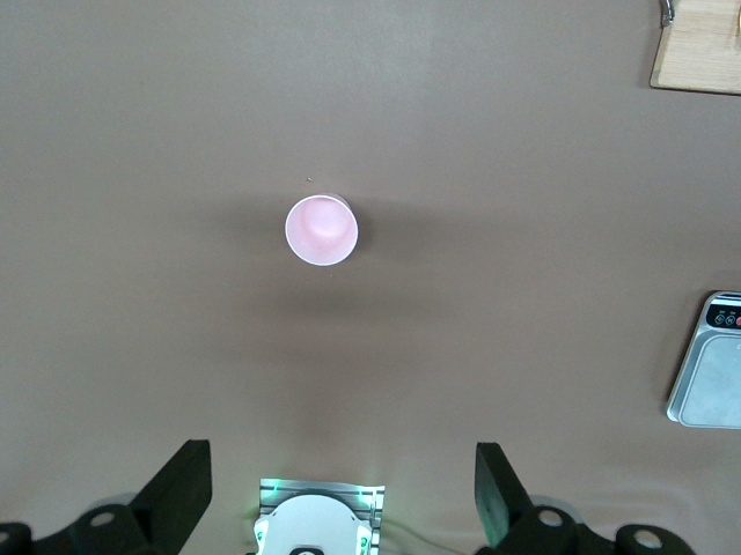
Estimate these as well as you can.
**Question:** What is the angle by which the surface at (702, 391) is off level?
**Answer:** ~1°

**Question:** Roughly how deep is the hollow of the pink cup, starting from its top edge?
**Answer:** ~7.8 cm

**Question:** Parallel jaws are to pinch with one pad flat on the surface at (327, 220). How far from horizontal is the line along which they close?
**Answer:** ~87°

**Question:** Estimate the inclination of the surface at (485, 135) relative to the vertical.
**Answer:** ~90°

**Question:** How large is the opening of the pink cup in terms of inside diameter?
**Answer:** ~6.9 cm

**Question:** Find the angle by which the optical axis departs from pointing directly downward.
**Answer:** ~20°

